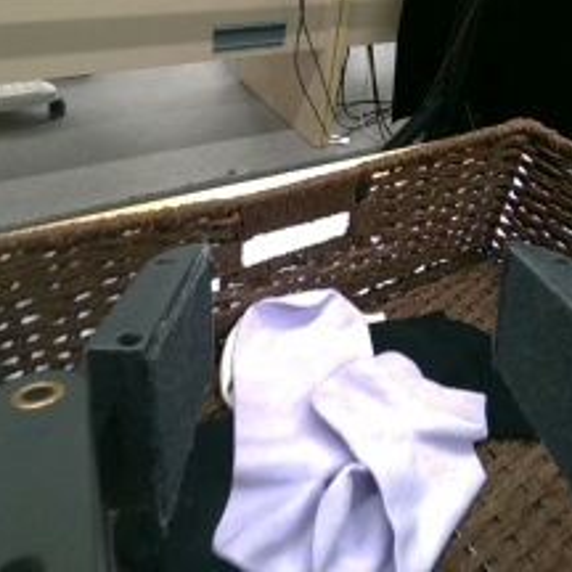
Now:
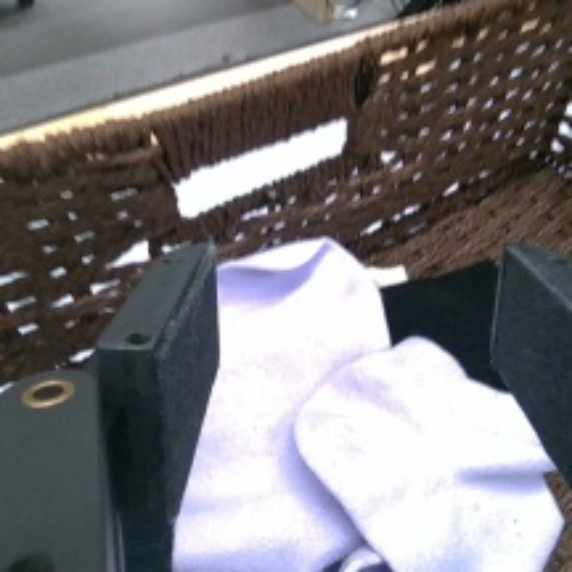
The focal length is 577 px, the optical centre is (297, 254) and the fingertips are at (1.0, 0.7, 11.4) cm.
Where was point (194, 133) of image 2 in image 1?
[259, 211]
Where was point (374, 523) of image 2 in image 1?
[362, 448]
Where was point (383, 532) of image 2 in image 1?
[367, 453]
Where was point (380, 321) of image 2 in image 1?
[367, 342]
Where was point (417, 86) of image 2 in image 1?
[395, 194]
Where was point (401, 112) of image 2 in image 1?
[384, 210]
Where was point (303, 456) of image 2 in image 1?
[317, 412]
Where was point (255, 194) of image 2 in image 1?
[288, 255]
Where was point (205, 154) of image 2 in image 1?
[263, 225]
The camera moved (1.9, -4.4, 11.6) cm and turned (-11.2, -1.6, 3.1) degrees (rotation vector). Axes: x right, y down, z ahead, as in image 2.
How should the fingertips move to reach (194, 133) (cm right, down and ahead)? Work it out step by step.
Match in image 1: (259, 211)
Lens distortion: small
Corrected for the turn = (259, 211) rotated by (11.2, 1.6, -3.1) degrees = (269, 96)
Disparity in x = 269 - 194 = 75 px
Pixels from centre = 269 - 297 = -28 px
Depth = (focal length * move right - pixels from centre * move ahead) / disparity = (577 * 1.9 - (-28) * 11.6) / 75 = (1096.3 - (-324.8)) / 75 = 1421.1 / 75 = 18.9 cm
Right of the camera = (x - centre x) * depth / focal length = (194 - 297) * 18.9 / 577 = -3.4 cm
Down from the camera = (y - centre y) * depth / focal length = (133 - 254) * 18.9 / 577 = -4.0 cm
From the fingertips = (right, down, depth) - fingertips = (-3.4, -4.0, 18.9) - (1.0, 0.7, 11.4) = (-4.4, -4.7, 7.5) cm
Between the fingers? no
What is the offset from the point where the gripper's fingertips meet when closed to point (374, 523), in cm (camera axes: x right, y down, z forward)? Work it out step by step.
Match in image 1: (362, 448)
Lens distortion: small
Corrected for the turn = (362, 448) rotated by (11.2, 1.6, -3.1) degrees = (382, 325)
Disparity in y = 325 - 523 = -198 px
Pixels from centre = 325 - 254 = 71 px
Depth = (focal length * move down - pixels from centre * move ahead) / disparity = (577 * (-4.4) - 71 * 11.6) / (-198) = (-2538.8 - 823.6) / (-198) = -3362.4 / (-198) = 17.0 cm
Right of the camera = (x - centre x) * depth / focal length = (374 - 297) * 17.0 / 577 = 2.3 cm
Down from the camera = (y - centre y) * depth / focal length = (523 - 254) * 17.0 / 577 = 7.9 cm
From the fingertips = (right, down, depth) - fingertips = (2.3, 7.9, 17.0) - (1.0, 0.7, 11.4) = (1.3, 7.2, 5.6) cm
Between the fingers? no
